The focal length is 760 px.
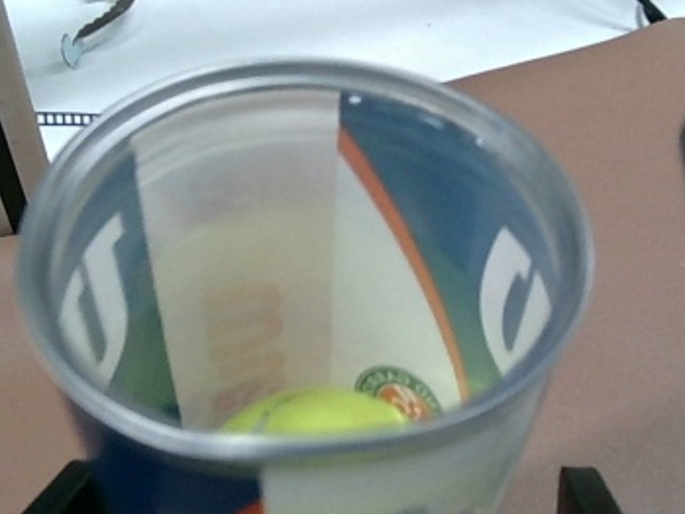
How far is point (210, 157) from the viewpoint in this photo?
0.141 meters

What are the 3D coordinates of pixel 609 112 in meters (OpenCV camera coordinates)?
(0.171, -0.092, 0.475)

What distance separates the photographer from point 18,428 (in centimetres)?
30.6

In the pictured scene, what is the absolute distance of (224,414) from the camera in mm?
177

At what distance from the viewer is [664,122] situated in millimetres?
468

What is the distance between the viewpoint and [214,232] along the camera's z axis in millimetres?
149

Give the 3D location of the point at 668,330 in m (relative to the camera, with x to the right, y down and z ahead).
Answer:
(0.154, 0.035, 0.352)

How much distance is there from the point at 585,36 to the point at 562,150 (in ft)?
0.555

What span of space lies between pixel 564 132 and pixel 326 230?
0.340 metres

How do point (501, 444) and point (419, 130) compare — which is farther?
point (419, 130)

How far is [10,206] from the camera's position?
1.185 feet

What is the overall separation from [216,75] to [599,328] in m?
0.269

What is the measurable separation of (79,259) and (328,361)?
0.072 metres

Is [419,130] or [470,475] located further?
[419,130]

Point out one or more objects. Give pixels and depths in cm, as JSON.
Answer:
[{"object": "tennis ball", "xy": [315, 414], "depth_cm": 17.9}]

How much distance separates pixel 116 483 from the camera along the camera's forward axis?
108 millimetres

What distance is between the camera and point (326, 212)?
0.507 ft

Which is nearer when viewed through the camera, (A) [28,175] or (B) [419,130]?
(B) [419,130]
